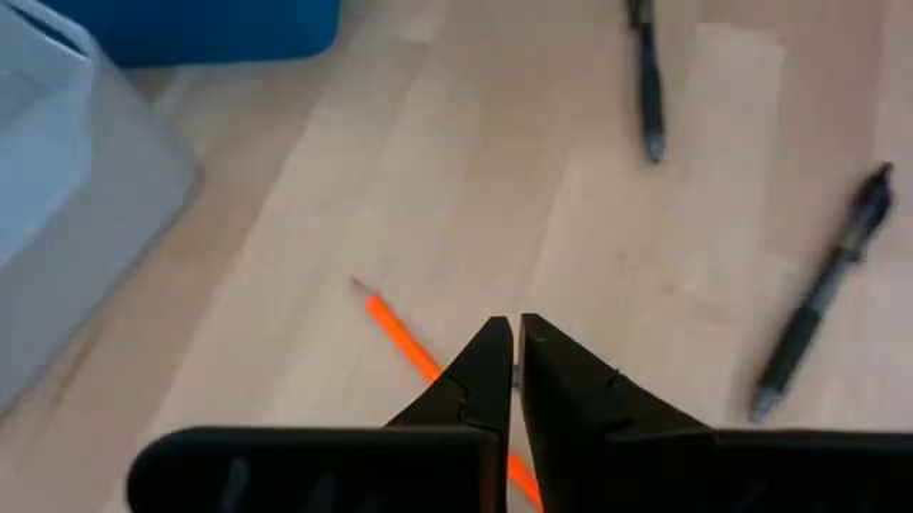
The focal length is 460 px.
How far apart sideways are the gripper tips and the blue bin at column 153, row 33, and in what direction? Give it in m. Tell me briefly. Best guess: 0.179 m to the left.
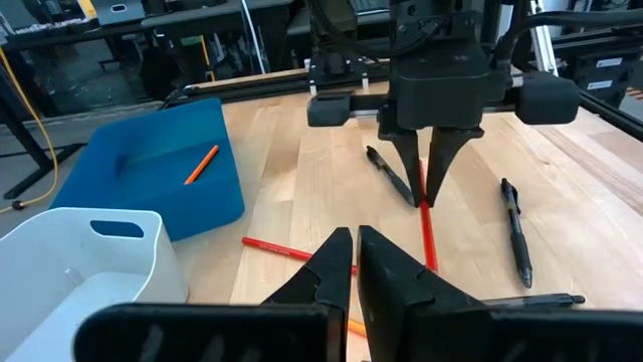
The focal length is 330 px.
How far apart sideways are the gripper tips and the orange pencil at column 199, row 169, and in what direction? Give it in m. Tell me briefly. Best guess: 0.187 m to the left.
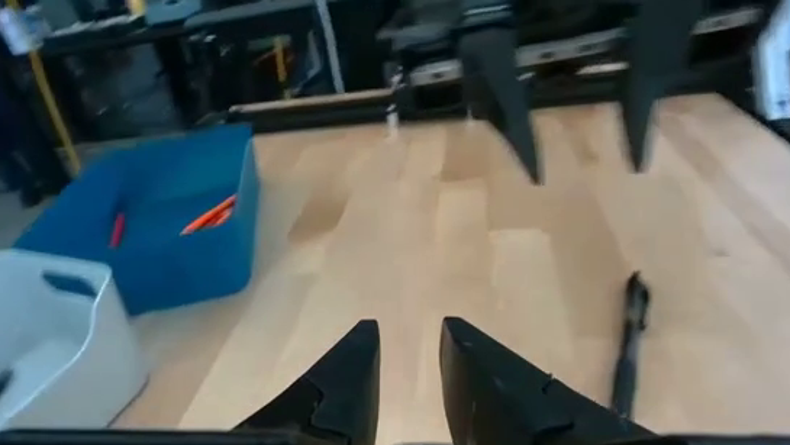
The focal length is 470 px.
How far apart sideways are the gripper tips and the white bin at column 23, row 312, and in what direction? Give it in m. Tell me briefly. Best guess: 0.264 m to the left.
